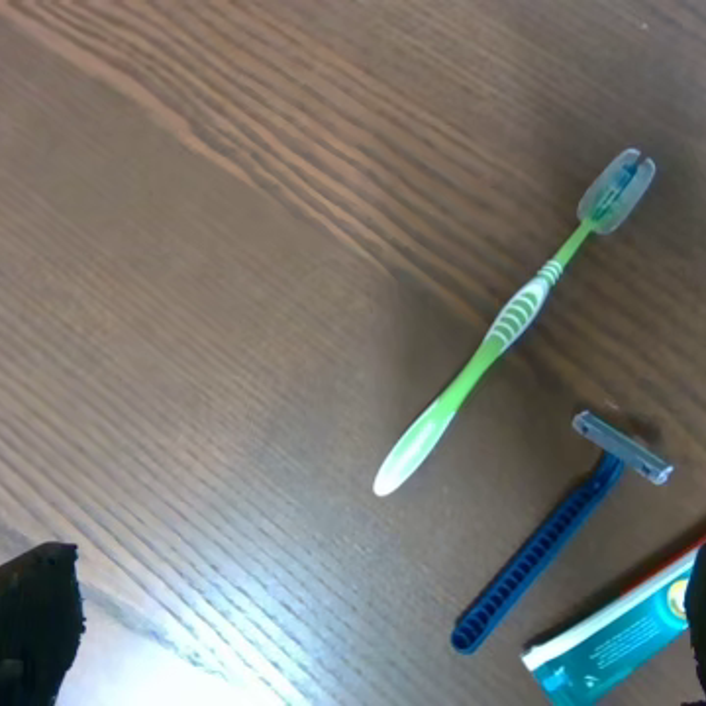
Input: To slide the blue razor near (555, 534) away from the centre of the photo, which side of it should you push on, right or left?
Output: Left.
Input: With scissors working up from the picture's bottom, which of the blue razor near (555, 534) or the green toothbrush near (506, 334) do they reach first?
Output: The blue razor.
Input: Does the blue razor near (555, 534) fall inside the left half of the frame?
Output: No.
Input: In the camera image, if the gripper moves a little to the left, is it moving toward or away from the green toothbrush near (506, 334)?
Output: Away from.
